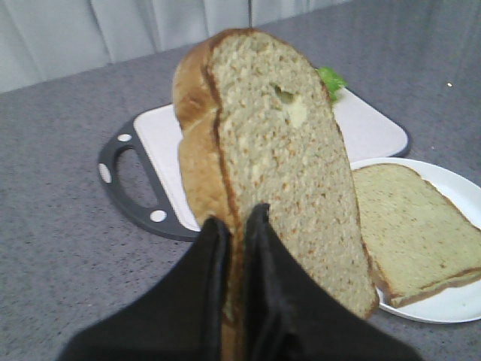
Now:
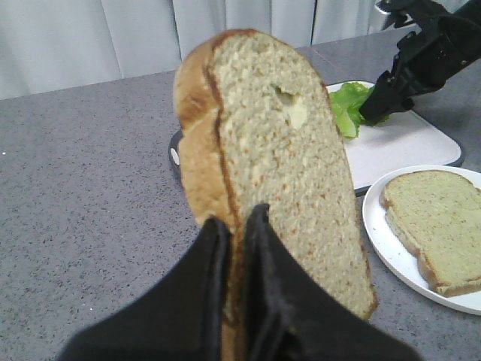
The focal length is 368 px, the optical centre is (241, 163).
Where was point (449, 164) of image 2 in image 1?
[396, 154]
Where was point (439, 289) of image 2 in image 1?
[393, 301]
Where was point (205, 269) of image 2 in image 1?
on the gripper
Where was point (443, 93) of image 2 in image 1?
[386, 74]
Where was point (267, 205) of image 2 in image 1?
moved
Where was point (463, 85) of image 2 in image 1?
[405, 63]
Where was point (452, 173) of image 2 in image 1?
[399, 165]
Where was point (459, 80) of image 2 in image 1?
[401, 58]
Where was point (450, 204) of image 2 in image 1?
[399, 201]
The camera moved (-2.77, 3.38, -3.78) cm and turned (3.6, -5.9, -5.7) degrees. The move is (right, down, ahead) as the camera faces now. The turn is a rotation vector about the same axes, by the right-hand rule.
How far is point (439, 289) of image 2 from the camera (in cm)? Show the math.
In image 1: (393, 301)
Lens distortion: small
With the camera's turn undone = (393, 301) rotated by (-3.6, 5.9, 5.7) degrees = (427, 353)
Shift in y = 353 - 289 = 64 px
Pixels from centre = 353 - 163 = 190 px
Depth = (focal length * move down - pixels from centre * move ahead) / shift = (368 * 3.38 - 190 * (-3.78)) / 64 = (1243.84 - (-718.2)) / 64 = 1962.04 / 64 = 30.7 cm
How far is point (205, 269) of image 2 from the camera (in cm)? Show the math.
In image 1: it moves with the camera, so can't triangulate
Depth by eye ~ 8.7 cm
